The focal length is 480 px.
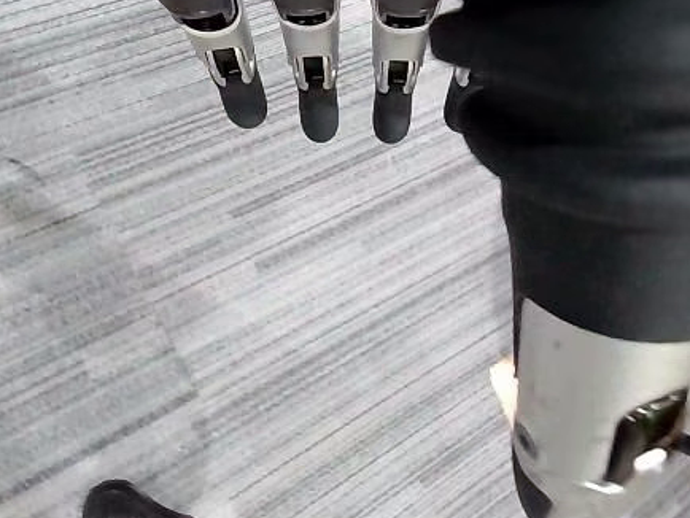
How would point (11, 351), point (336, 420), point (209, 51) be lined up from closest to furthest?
1. point (209, 51)
2. point (11, 351)
3. point (336, 420)

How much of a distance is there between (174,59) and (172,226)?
0.592ft

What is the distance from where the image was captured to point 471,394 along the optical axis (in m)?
0.650

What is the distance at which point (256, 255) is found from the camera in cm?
55.7

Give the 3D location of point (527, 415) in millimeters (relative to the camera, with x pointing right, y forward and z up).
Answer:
(35, 91, -30)

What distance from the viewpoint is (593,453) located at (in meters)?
0.084

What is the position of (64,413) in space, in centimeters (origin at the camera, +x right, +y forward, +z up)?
(-28.3, 50.4, -15.7)

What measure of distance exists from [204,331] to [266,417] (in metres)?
0.124

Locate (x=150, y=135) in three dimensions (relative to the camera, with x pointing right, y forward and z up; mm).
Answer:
(-207, 521, 131)

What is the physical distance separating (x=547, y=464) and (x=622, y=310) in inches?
1.61

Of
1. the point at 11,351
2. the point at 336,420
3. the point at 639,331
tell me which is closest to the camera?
the point at 639,331

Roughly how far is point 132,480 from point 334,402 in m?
0.230

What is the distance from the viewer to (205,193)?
0.538m

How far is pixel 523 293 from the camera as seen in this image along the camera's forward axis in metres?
0.079

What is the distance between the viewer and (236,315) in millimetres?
551

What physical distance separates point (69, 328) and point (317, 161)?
0.318 metres

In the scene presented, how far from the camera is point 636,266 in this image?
6.2cm

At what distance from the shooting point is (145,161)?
520 mm

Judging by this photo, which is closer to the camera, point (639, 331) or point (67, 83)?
point (639, 331)

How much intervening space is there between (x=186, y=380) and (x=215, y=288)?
105 millimetres

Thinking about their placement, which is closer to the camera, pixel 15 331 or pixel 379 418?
pixel 15 331

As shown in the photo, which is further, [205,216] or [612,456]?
[205,216]

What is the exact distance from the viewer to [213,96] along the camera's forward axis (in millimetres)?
539
